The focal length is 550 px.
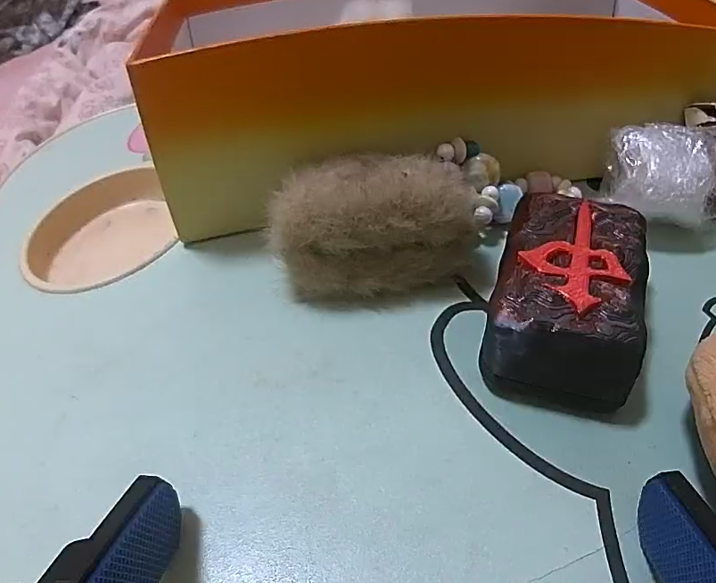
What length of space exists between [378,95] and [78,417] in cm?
12.9

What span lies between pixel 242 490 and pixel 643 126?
18.3 centimetres

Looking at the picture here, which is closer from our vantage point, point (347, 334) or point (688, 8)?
point (347, 334)

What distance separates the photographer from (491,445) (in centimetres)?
12.5

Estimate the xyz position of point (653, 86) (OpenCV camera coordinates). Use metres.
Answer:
(0.104, -0.076, 0.169)

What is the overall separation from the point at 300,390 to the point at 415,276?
0.154ft

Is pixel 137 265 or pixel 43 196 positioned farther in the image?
pixel 43 196

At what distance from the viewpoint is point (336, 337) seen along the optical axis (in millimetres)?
156

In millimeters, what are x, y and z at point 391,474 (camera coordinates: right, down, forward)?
(7, 42, 123)

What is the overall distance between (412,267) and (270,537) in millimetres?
83

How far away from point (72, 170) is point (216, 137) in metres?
0.138

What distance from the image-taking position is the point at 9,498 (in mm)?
123

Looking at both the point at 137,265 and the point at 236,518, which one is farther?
the point at 137,265

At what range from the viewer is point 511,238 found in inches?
5.51

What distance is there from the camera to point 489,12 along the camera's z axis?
0.259 m

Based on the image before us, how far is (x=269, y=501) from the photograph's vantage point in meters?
0.120

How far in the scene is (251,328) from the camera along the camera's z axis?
0.161 meters

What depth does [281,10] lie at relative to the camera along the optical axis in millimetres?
246

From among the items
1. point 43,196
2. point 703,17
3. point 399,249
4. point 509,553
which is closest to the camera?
point 509,553

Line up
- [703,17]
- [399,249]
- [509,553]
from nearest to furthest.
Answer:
[509,553] < [399,249] < [703,17]

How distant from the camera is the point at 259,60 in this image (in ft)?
0.477

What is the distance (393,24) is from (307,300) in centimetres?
8.6

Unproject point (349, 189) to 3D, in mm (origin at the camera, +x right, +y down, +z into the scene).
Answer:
(-2, -28, 150)
